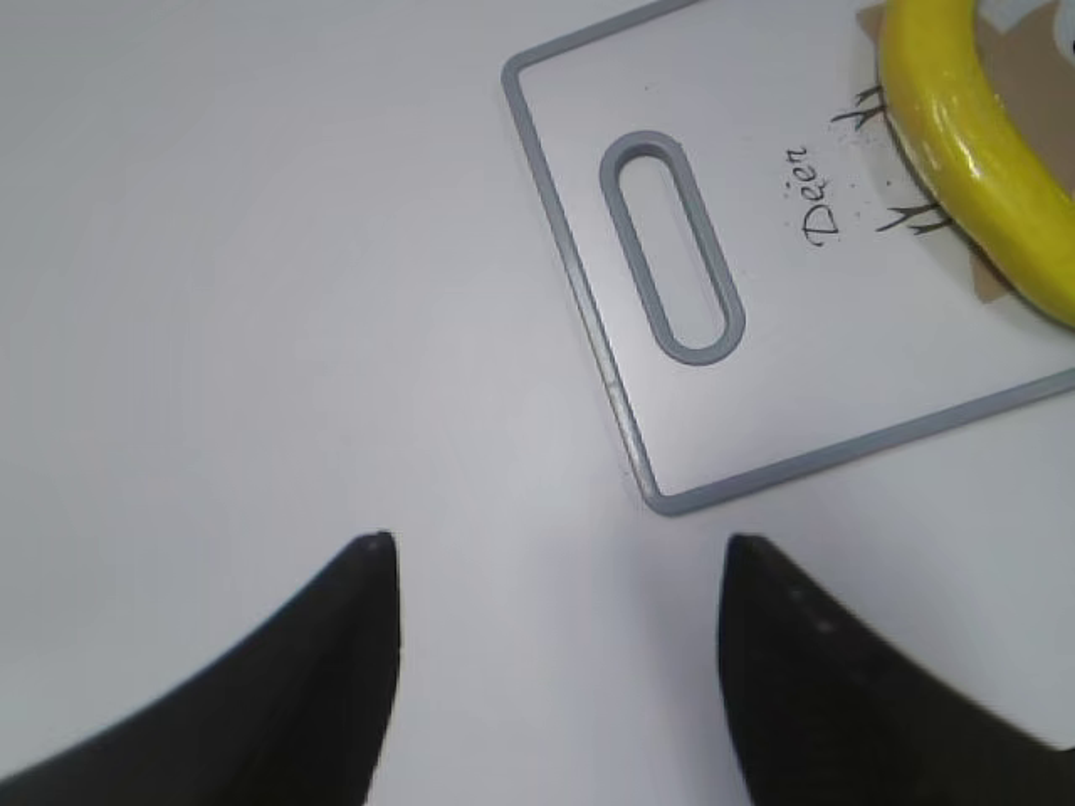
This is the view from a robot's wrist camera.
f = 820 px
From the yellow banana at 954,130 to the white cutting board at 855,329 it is 0.086 meters.
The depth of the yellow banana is 0.324 meters.
